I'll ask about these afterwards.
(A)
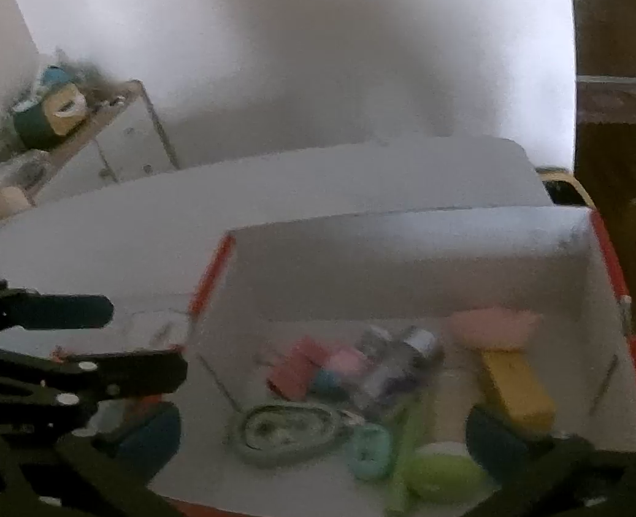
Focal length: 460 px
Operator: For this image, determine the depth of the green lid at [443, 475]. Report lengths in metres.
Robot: Around 0.231 m.
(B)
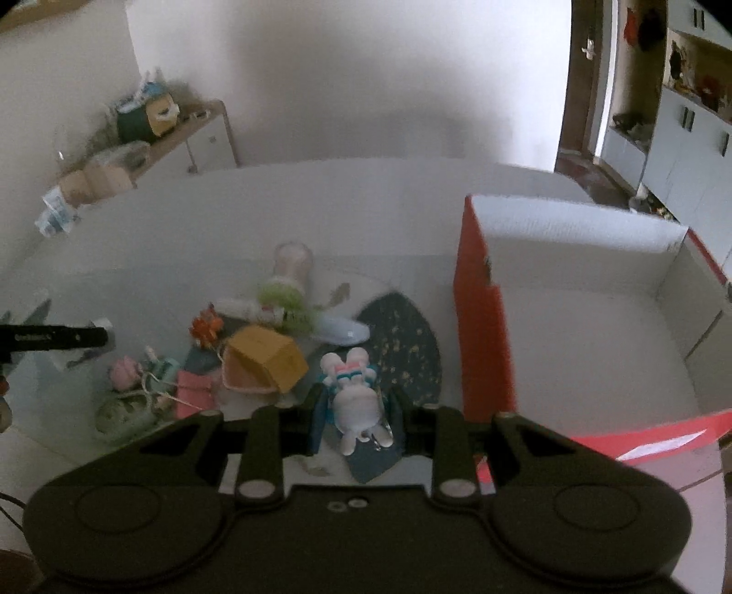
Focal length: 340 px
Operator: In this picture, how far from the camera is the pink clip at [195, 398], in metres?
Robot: Around 0.271 m.
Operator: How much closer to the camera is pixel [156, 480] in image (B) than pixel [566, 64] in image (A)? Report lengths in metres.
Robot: 0.985 m.
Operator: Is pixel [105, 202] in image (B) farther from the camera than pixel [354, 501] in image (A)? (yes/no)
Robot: Yes.
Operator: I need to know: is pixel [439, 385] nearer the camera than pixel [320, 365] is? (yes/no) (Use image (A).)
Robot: Yes.
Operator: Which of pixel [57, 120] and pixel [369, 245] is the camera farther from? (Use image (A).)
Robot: Pixel [57, 120].
